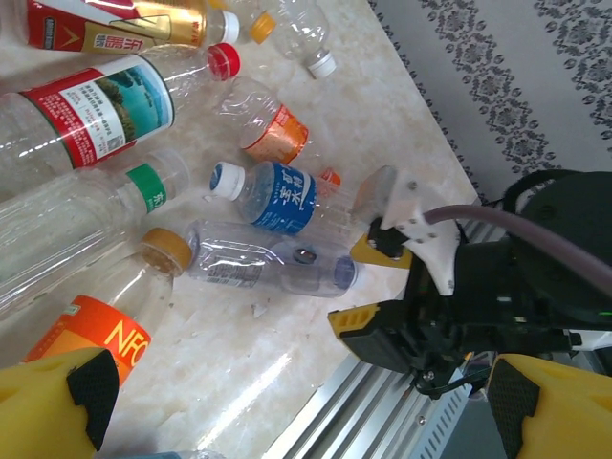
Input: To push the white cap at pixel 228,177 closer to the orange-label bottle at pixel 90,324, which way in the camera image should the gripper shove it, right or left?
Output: Left
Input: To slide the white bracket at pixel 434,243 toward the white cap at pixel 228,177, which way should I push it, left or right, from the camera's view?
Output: Left
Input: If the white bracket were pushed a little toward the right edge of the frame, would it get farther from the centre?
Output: Yes
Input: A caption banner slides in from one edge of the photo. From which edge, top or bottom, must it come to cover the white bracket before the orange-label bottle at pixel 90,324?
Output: Top
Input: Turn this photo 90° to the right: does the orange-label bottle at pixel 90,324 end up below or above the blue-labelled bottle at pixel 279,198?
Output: Above
